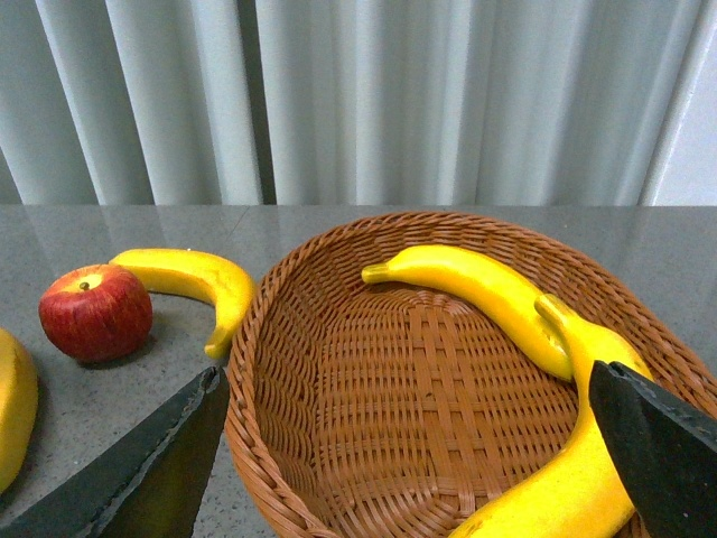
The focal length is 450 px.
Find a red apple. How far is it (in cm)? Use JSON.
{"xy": [95, 311], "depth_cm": 31.4}
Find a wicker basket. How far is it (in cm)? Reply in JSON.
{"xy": [387, 409], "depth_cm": 28.9}
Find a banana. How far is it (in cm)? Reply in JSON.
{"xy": [205, 277], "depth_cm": 38.9}
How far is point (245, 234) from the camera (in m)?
0.551
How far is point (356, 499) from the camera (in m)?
0.234
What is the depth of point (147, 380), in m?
0.328
